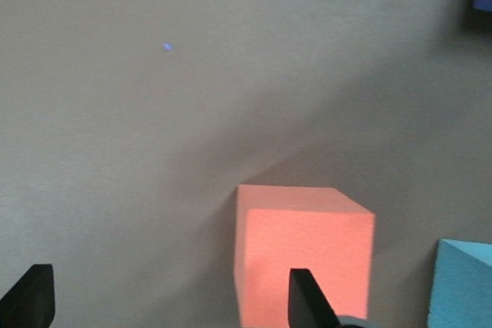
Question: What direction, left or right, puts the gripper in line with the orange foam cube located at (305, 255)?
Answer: right

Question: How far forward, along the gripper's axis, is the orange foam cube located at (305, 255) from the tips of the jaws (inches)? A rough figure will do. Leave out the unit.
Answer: 1

